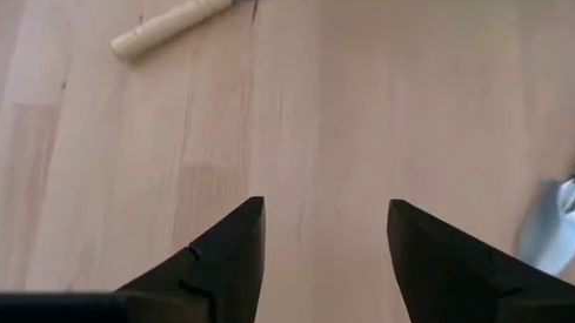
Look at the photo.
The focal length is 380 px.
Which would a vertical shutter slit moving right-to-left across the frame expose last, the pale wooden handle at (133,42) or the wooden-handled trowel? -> The pale wooden handle.
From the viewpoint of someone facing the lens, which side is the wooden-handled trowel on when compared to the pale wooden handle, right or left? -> Left.
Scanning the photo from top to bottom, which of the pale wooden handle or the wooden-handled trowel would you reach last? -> The wooden-handled trowel.
